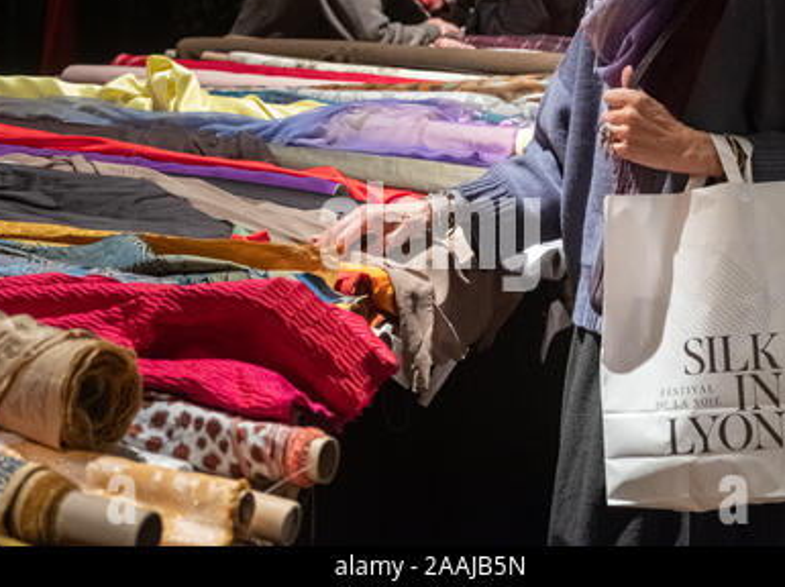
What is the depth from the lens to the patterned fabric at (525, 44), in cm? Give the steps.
Edge pixels: (466, 38), (568, 44)
Real size across the view ≈ 33.5 cm
Size in the image = sqrt((568 - 466)^2 + (44 - 38)^2) = 102 px
Focal length ≈ 1200 px
Depth = focal length * real size / size in the image = 1200 * 33.5 / 102 = 394.1 cm
